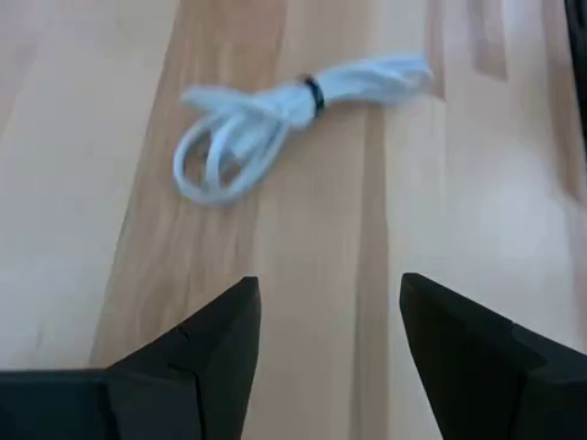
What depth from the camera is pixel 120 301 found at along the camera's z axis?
0.422 ft

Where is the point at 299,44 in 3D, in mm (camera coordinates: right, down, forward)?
(3, -81, 183)

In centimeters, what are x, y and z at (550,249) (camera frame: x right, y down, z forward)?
(13.1, 1.5, 19.9)

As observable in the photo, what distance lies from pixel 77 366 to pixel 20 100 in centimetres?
9.2

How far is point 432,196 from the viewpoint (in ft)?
0.601

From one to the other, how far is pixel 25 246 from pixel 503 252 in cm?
19.6

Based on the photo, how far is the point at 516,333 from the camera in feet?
0.230

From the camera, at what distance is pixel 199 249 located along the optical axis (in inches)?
5.57

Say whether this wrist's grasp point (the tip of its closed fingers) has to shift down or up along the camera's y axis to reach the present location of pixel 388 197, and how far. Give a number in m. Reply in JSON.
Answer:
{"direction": "up", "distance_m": 0.030}

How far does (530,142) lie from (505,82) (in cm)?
3.8

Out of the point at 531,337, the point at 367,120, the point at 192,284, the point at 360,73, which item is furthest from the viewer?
the point at 367,120

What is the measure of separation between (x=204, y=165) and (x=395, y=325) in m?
0.098

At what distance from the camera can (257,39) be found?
0.577 feet

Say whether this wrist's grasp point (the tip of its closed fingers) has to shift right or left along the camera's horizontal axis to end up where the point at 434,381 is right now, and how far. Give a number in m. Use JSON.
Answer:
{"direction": "right", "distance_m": 0.021}

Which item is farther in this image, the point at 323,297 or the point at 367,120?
the point at 367,120

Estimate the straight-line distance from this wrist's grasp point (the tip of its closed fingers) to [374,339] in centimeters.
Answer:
5.6

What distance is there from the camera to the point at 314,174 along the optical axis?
0.166 meters

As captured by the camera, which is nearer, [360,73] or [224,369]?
[224,369]

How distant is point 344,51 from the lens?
190 millimetres

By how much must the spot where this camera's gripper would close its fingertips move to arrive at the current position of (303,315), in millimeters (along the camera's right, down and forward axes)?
(-6, 16, 38)

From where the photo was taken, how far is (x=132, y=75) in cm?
15.2

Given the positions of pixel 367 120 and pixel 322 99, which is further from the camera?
pixel 367 120

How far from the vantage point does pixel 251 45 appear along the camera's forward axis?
6.85 inches

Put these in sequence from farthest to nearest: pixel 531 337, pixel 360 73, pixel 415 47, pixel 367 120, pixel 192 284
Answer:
pixel 415 47, pixel 367 120, pixel 360 73, pixel 192 284, pixel 531 337

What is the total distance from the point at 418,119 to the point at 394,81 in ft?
0.105

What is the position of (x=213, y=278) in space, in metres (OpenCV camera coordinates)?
(-0.028, 0.021, 0.140)

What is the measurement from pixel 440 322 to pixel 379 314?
3.06 inches
